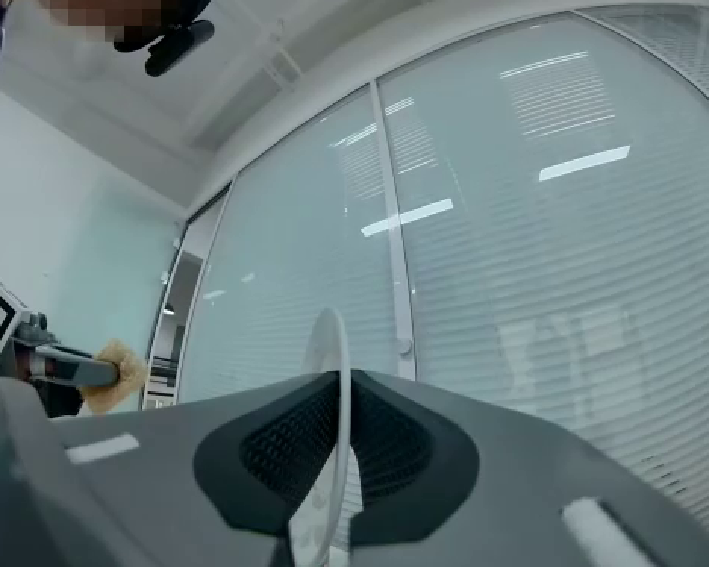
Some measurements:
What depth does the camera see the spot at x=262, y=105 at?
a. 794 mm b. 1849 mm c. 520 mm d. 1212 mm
b
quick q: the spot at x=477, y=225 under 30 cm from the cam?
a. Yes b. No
b
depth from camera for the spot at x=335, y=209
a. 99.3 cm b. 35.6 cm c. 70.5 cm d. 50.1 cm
c
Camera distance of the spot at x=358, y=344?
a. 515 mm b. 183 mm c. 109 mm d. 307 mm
a
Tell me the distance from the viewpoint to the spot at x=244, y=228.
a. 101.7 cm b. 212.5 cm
a
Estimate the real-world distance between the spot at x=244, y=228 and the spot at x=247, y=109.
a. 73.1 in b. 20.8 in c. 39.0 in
a
